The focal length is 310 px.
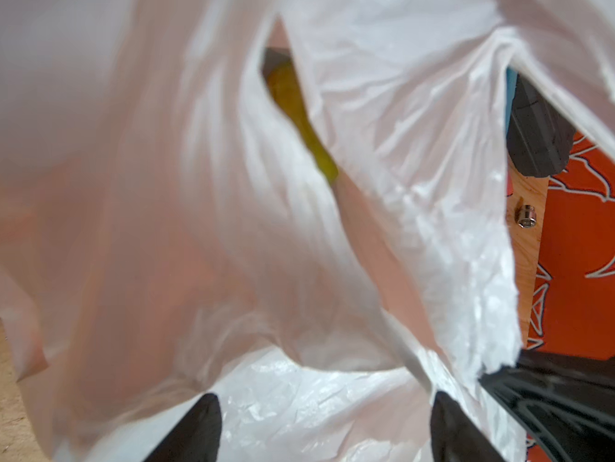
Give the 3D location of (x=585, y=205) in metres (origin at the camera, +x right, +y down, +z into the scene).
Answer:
(0.613, -0.053, 0.648)

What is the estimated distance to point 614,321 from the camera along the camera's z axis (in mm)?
574

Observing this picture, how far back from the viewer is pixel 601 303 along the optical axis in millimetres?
594

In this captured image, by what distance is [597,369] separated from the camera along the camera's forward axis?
0.322ft

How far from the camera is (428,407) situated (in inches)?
6.83

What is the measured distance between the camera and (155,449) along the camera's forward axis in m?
0.07

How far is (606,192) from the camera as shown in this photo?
0.62 metres

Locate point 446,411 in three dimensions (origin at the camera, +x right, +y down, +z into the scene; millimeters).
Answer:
(38, 46, 82)

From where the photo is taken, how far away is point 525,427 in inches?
4.60

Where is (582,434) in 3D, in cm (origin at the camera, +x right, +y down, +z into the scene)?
(10.6, 7.3, 11.3)

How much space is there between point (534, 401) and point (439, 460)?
52 mm

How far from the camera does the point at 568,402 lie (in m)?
0.10

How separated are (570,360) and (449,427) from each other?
0.06 m

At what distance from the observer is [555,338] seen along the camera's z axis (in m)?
0.64
